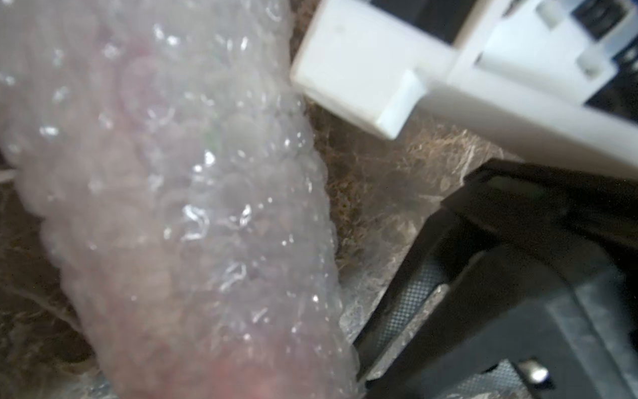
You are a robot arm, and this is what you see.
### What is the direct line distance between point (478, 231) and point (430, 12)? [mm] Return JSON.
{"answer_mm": 67}

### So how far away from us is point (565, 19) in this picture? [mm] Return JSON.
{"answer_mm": 85}

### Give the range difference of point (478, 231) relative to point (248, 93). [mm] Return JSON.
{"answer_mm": 39}

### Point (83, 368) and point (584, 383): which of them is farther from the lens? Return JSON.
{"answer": "point (83, 368)"}

